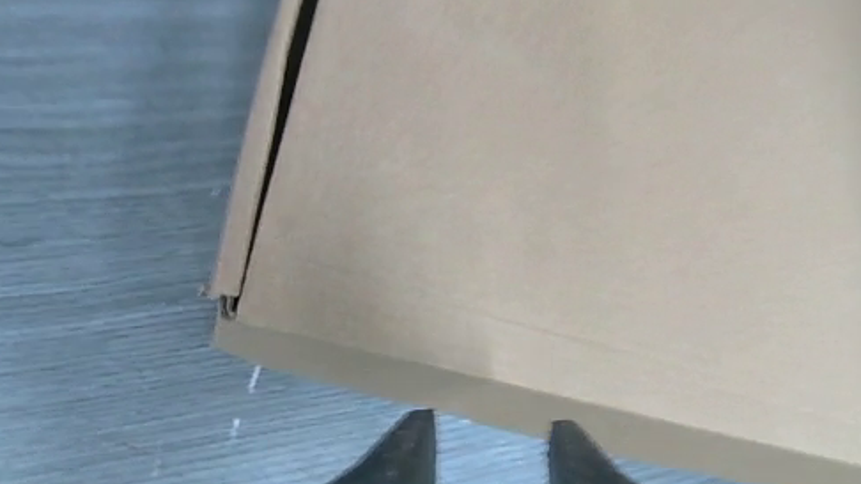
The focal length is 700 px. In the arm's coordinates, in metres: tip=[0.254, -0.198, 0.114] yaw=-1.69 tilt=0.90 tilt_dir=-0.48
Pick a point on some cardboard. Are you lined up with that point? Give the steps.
Cardboard: pixel (654, 179)
Spot straight below the gripper: (434, 402)
Gap right in the picture ≈ 0.053 m
Gap up in the picture ≈ 0.058 m
Picture right, in the arm's axes = (cos(yaw), sin(yaw)) = (cos(-1.69), sin(-1.69)) = (-0.119, -0.993)
Picture up, in the arm's axes = (-sin(yaw), cos(yaw)) = (0.993, -0.119)
Move = gap right × picture right + gap up × picture up = 0.053 × (-0.119, -0.993) + 0.058 × (0.993, -0.119) = (0.051, -0.060) m
Goal = tip + move = (0.254, -0.198) + (0.051, -0.060) = (0.305, -0.258) m
Length of the move = √(0.051² + (-0.060)²) = 0.079 m
Lined up (within 0.02 m)? 0.079 ≥ 0.02, so no
